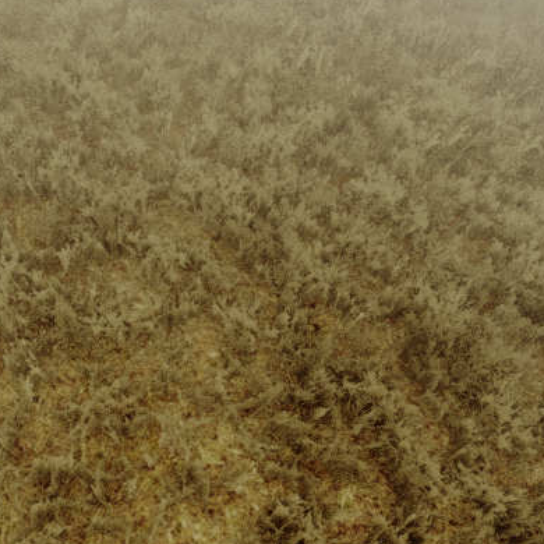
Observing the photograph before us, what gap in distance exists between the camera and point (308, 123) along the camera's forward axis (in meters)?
6.15

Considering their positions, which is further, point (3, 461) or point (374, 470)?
point (374, 470)

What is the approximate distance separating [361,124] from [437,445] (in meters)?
4.18

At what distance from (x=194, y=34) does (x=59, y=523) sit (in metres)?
6.75

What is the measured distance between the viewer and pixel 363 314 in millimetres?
4327

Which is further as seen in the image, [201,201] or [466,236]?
[466,236]

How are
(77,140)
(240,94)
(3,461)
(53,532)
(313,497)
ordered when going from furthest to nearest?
(240,94)
(77,140)
(313,497)
(3,461)
(53,532)

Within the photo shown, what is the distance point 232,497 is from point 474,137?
548cm

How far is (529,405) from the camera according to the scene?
188 inches

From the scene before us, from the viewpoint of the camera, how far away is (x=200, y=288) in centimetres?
415

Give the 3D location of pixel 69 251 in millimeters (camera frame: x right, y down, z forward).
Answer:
(-1937, -184, 4075)

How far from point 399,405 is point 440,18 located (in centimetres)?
731

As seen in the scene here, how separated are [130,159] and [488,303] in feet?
14.9

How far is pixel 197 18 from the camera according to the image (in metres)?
7.39

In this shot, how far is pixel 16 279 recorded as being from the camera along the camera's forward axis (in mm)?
3931

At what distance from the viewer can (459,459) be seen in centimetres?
408

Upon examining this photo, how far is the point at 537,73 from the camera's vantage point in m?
8.41

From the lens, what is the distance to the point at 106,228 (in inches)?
170

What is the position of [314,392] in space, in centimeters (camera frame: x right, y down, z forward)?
(37, 111, 405)

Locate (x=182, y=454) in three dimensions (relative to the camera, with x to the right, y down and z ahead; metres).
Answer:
(-0.71, 1.42, 3.32)

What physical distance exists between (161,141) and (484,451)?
4625 mm

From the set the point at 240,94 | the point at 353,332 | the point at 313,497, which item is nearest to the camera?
the point at 313,497
